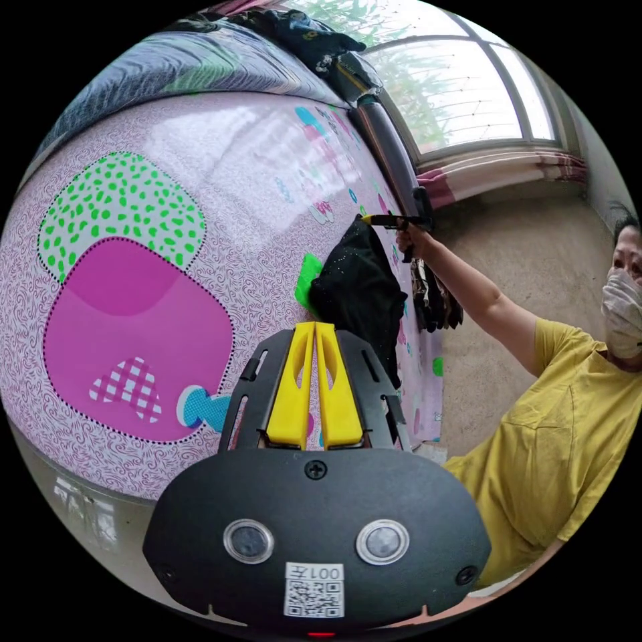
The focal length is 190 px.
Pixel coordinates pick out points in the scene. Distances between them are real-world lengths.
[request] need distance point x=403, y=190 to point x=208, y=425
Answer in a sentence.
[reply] The real-world distance between point x=403, y=190 and point x=208, y=425 is approximately 153.7cm.
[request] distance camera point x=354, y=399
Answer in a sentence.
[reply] In camera coordinates, point x=354, y=399 has a depth of 7.5cm.
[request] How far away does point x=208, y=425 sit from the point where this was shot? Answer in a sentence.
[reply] Seen from the camera, point x=208, y=425 lies at a depth of 11.7cm.
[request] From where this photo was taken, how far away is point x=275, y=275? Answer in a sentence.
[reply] Point x=275, y=275 appears at a camera distance of 19.6cm.
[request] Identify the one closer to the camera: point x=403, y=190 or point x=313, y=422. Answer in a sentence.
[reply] Of point x=403, y=190 and point x=313, y=422, the lower depth value goes to point x=313, y=422.
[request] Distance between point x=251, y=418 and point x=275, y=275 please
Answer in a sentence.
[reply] As the crow flies, point x=251, y=418 to point x=275, y=275 is 16.2cm.
